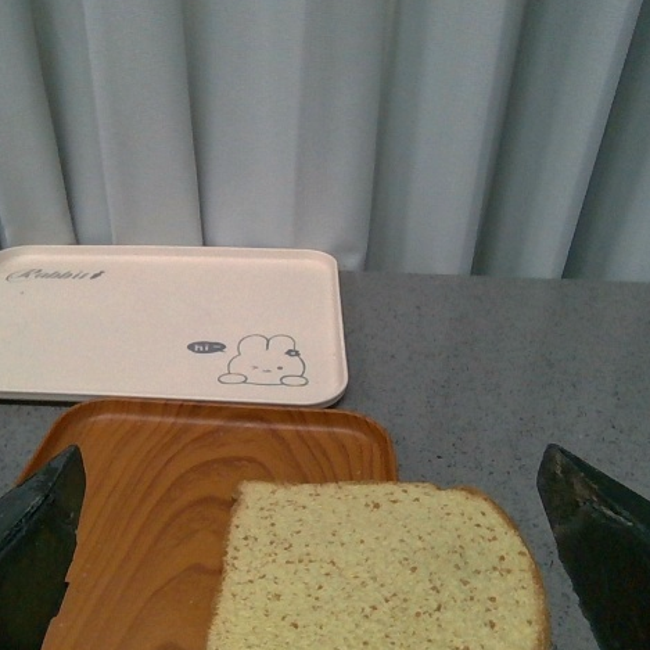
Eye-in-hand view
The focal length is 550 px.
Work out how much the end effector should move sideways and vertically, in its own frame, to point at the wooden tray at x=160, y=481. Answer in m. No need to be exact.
You'd move 0.07 m to the left and 0.18 m down.
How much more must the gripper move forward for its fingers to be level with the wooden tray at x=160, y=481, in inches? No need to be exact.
The wooden tray at x=160, y=481: 7 in.
